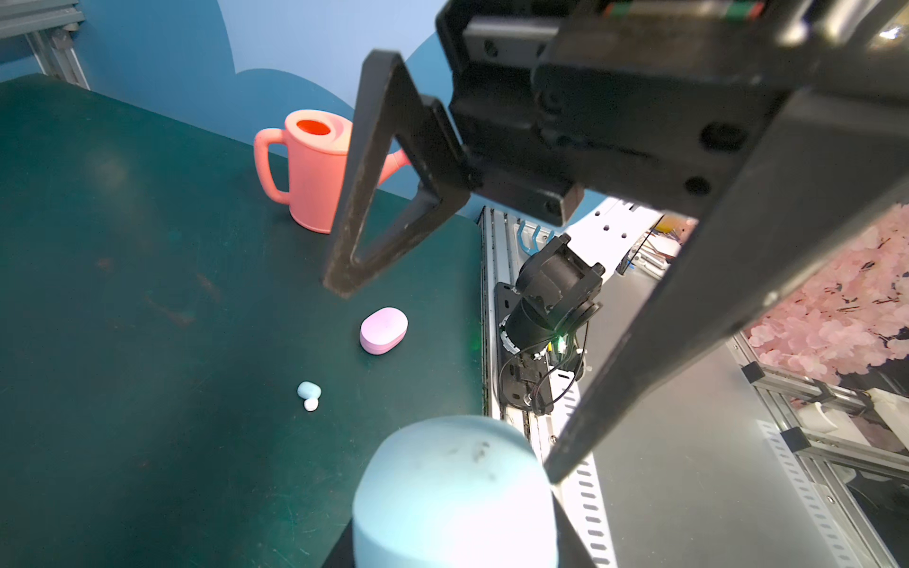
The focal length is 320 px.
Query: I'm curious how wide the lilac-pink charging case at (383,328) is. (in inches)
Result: About 2.3 in, judging by the image.
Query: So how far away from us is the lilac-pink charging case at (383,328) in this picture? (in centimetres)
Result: About 35.6 cm.
